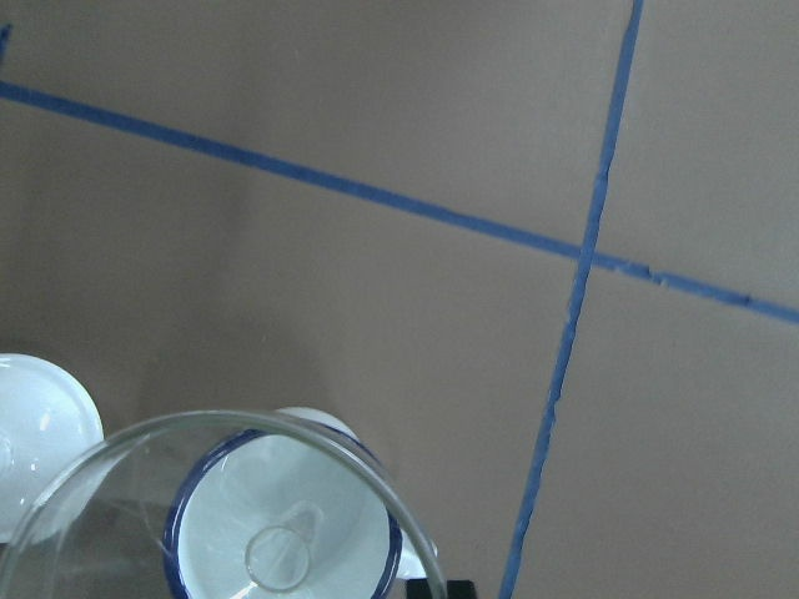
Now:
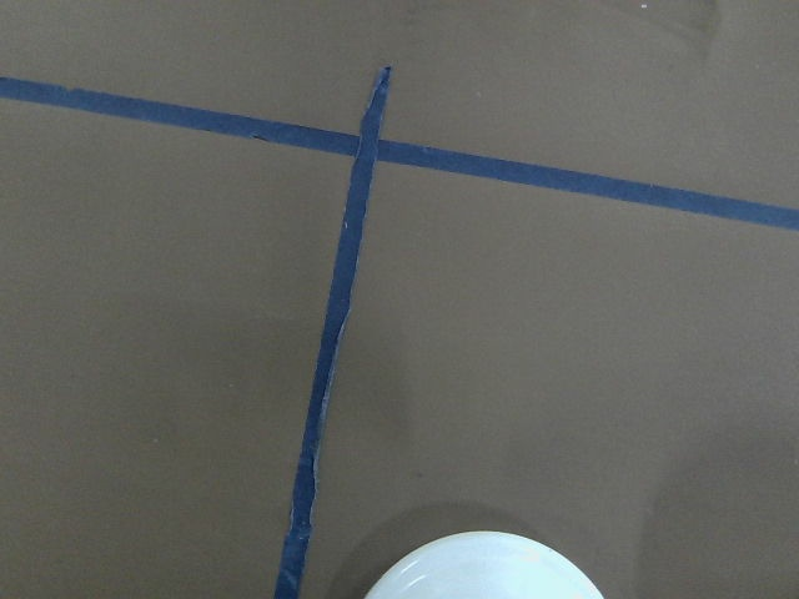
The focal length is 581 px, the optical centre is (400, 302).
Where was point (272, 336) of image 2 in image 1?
out of view
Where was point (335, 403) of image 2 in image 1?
out of view
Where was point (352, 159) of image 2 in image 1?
out of view
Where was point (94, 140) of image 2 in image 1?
out of view
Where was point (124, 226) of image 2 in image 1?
out of view
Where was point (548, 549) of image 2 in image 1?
[70, 373]
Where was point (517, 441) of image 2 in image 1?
[64, 303]
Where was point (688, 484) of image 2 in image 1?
[180, 344]
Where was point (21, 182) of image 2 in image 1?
out of view
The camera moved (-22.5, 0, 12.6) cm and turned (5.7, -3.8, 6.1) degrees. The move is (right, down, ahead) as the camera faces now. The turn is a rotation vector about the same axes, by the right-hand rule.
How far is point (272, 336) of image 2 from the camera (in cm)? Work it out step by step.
Same point in image 1: out of view, so can't triangulate
Estimated depth ~ 23.8 cm
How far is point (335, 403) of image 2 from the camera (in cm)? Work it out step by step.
Same point in image 1: out of view, so can't triangulate
Estimated depth ~ 23.4 cm
